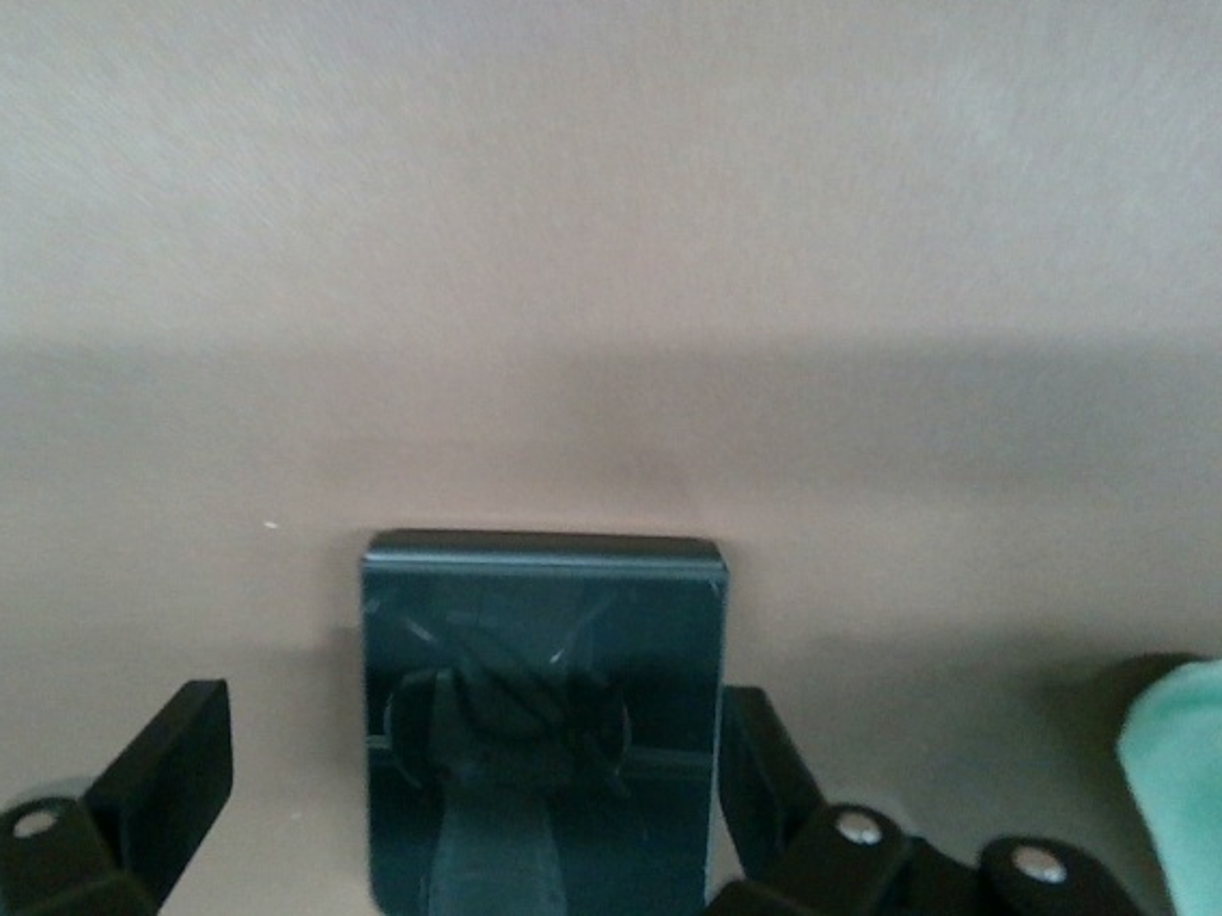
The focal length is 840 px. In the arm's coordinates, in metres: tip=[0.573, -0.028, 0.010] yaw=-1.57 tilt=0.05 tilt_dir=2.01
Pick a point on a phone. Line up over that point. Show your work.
Phone: pixel (544, 710)
Going straight down, the gripper lands at: (483, 704)
Offset right in the picture ≈ 0.012 m
Offset up in the picture ≈ -0.002 m
Picture right, in the arm's axes = (cos(yaw), sin(yaw)) = (cos(-1.57), sin(-1.57)) = (0.001, -1.000)
Picture up, in the arm's axes = (-sin(yaw), cos(yaw)) = (1.000, 0.001)
Move = offset right · picture right + offset up · picture up = 0.012 · (0.001, -1.000) + (-0.002) · (1.000, 0.001) = (-0.002, -0.012) m
New position = tip + move = (0.573, -0.028) + (-0.002, -0.012) = (0.571, -0.040) m
Distance to move = √((-0.002)² + (-0.012)²) = 0.012 m
Already lined up (within 0.02 m)? 0.012 < 0.02, so yes
